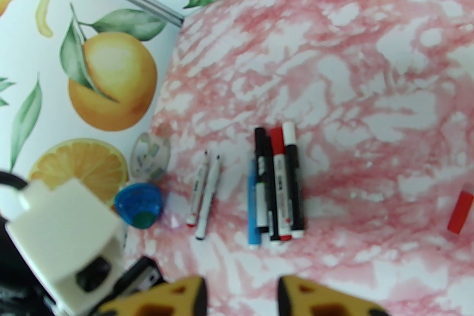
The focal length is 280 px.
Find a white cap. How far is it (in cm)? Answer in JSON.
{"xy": [289, 138], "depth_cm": 34.5}
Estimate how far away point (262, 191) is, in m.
0.354
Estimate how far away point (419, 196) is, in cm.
22.7
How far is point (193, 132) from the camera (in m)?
0.526
